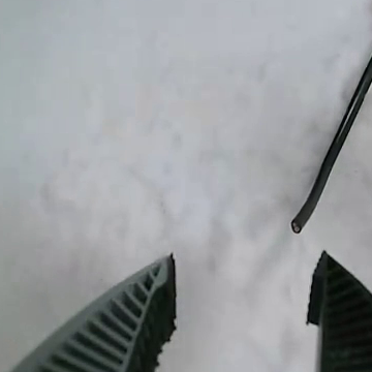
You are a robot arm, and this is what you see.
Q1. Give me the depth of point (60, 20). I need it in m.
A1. Close to 0.237 m.

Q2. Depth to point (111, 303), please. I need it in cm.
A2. It's roughly 10.4 cm from the lens.

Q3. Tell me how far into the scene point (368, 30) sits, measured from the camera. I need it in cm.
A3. Its depth is about 20.0 cm.

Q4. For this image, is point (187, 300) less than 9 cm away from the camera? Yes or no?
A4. No.

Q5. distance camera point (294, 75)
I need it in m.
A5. It's roughly 0.199 m from the lens.

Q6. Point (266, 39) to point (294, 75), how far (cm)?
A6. Roughly 2.2 cm in a straight line.

